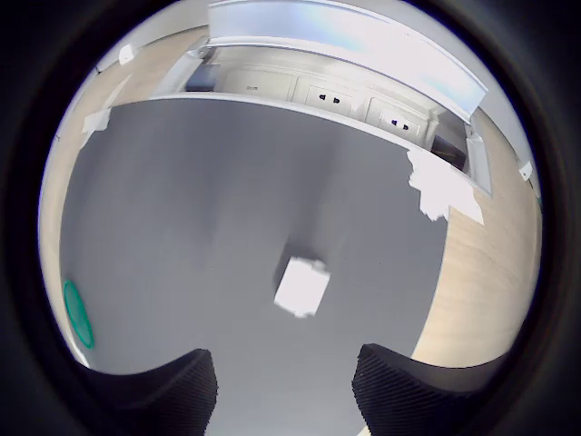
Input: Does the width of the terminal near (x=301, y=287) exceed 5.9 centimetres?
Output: Nope
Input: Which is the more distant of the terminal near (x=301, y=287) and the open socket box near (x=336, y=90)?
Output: The open socket box
